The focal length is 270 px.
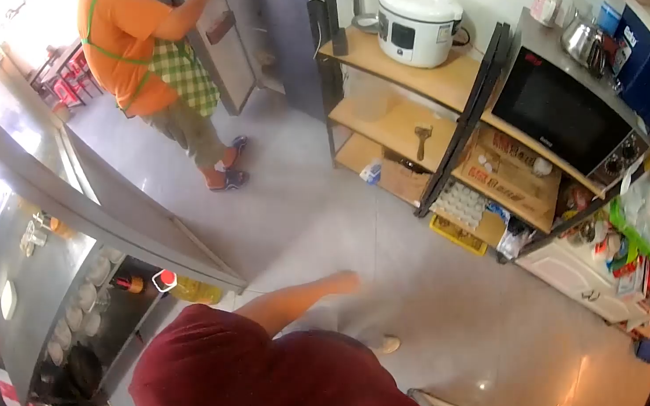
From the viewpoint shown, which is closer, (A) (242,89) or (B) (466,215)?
(B) (466,215)

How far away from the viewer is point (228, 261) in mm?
1485

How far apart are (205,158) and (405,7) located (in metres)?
1.170

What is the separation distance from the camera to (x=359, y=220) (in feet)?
4.990

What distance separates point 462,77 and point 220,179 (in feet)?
4.594

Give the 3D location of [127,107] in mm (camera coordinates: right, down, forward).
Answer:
(-792, -367, 825)

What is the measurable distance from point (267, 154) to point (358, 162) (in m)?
0.588

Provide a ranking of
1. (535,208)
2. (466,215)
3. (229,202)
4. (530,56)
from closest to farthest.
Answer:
(530,56) < (535,208) < (466,215) < (229,202)

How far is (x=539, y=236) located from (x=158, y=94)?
5.669 ft

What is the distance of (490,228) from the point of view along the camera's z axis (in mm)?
1279

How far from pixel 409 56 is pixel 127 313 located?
207.9cm

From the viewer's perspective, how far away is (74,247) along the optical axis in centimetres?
61.8

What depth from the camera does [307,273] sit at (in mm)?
1400

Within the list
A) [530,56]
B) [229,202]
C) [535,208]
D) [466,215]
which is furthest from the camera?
[229,202]

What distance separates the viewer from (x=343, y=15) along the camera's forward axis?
0.913 metres

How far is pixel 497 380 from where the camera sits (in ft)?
3.854

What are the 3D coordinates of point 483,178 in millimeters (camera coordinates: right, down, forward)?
(621, -83, 928)

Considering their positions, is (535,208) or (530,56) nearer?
(530,56)

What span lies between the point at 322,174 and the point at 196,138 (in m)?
0.746

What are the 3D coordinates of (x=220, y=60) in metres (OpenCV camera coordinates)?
(-0.626, -0.841, 1.371)

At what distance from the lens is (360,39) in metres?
0.870

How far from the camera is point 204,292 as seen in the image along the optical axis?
1.275 meters

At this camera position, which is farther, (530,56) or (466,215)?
(466,215)
